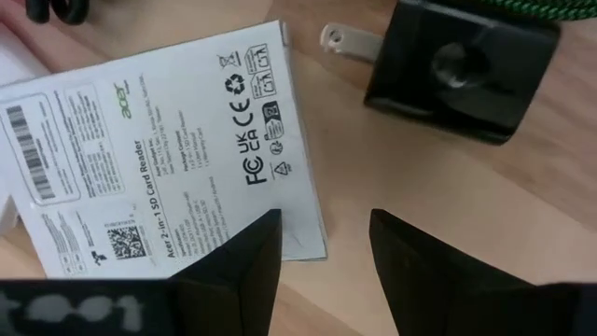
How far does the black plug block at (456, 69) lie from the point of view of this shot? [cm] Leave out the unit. 7.3
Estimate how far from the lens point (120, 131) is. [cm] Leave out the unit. 10.5
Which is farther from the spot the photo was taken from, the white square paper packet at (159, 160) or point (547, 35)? white square paper packet at (159, 160)
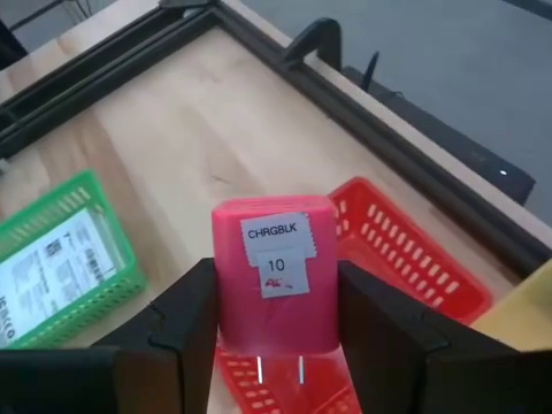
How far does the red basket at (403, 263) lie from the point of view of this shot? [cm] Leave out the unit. 27.3
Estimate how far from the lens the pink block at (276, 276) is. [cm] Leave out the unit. 9.0
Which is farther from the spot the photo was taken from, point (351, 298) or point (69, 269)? point (69, 269)
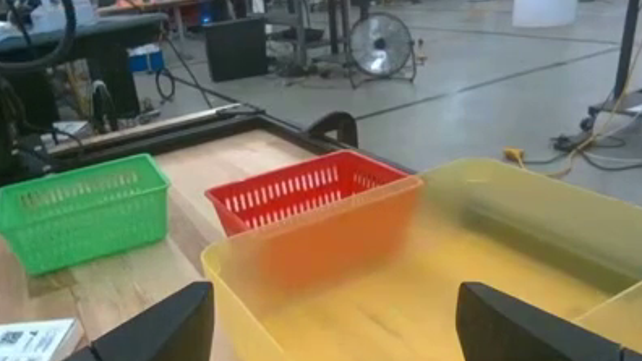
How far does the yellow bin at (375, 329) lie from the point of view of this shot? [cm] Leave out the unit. 35.3
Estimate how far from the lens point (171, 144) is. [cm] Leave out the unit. 74.8
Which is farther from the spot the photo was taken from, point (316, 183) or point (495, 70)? point (495, 70)
